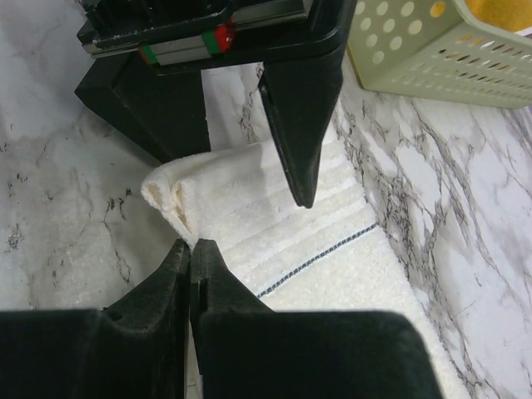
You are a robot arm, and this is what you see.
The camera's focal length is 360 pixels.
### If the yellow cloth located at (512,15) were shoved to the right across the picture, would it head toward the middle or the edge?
the edge

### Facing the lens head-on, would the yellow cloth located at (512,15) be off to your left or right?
left

